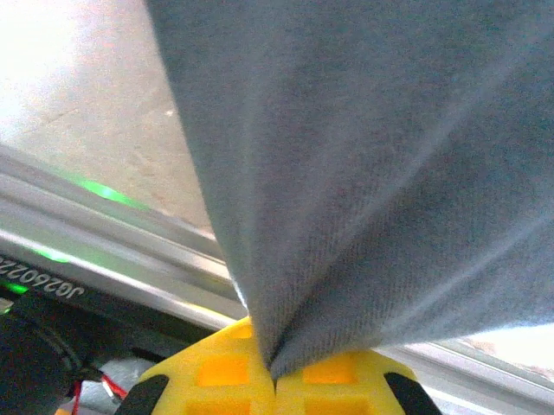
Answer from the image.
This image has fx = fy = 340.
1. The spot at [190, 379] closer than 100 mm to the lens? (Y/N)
Y.
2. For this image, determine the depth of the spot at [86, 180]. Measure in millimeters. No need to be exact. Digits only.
110
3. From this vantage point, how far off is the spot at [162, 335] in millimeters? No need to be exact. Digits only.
134
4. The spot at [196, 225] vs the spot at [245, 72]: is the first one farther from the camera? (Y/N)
Y.
